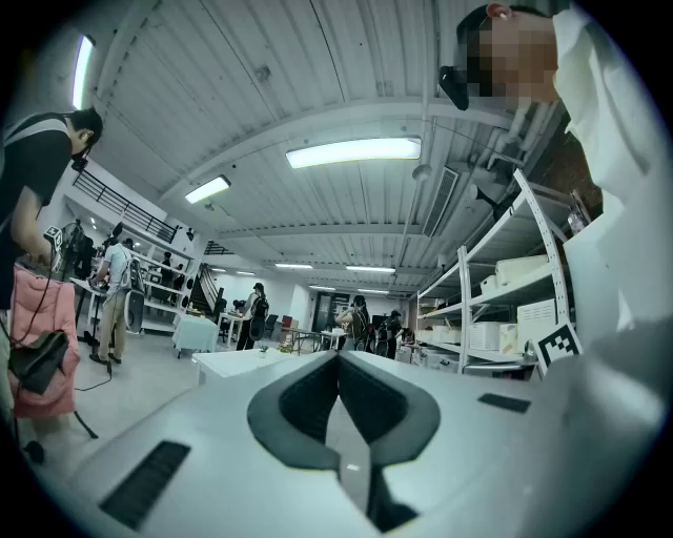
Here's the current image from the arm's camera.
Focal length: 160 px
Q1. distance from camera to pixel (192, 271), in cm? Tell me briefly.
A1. Pixel (192, 271) appears at a camera distance of 322.1 cm.

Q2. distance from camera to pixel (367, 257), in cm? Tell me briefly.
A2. Pixel (367, 257) appears at a camera distance of 420.0 cm.

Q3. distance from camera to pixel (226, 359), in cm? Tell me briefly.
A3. Pixel (226, 359) appears at a camera distance of 79.4 cm.

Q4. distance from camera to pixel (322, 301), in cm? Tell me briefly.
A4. Pixel (322, 301) appears at a camera distance of 580.9 cm.

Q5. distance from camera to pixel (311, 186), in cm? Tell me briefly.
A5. Pixel (311, 186) appears at a camera distance of 213.9 cm.

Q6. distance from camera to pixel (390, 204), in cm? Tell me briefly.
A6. Pixel (390, 204) appears at a camera distance of 222.8 cm.

